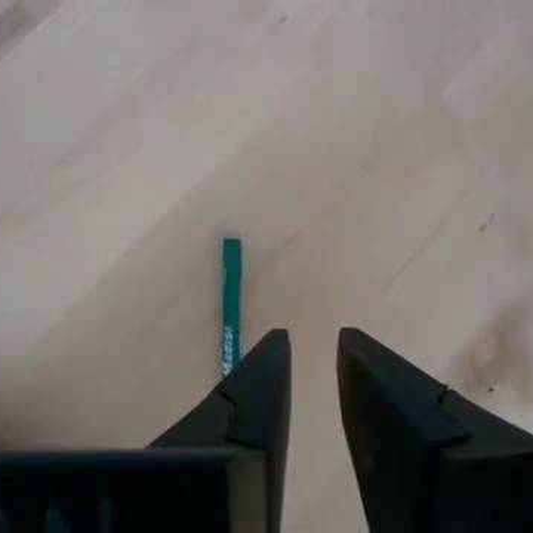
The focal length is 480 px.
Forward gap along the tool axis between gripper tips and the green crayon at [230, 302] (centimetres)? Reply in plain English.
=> Projected onto the approach axis, the distance from the fingertips to the green crayon at [230, 302] comes to 10.1 centimetres.
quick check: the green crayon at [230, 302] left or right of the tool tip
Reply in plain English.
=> Compared with the jaws, the green crayon at [230, 302] is off to the left.
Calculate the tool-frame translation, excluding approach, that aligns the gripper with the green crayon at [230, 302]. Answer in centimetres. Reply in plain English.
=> Aligning the claw with the green crayon at [230, 302] in the gripper's own frame takes 2.7 centimetres to the left and 3.1 centimetres down.
